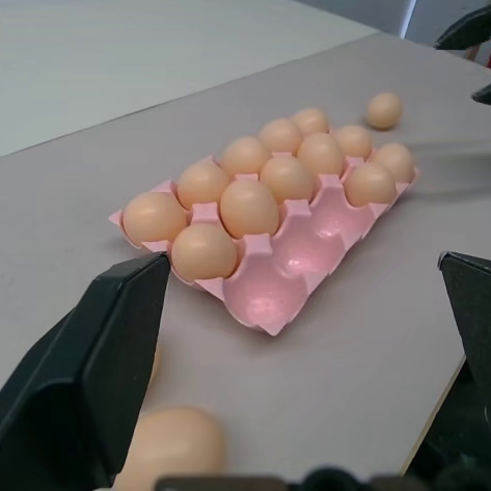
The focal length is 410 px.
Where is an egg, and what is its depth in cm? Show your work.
Location: (202, 254)
Endpoints: (200, 224), (207, 278)
Span in the image = sqrt((207 - 200)^2 + (278 - 224)^2) = 54 px
Real span: about 3.3 cm
Distance from the camera = focal length * real span / span in the image = 410 * 3.3 / 54 = 25.1 cm
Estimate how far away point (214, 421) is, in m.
0.18
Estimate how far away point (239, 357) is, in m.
0.23
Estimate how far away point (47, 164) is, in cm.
33.7
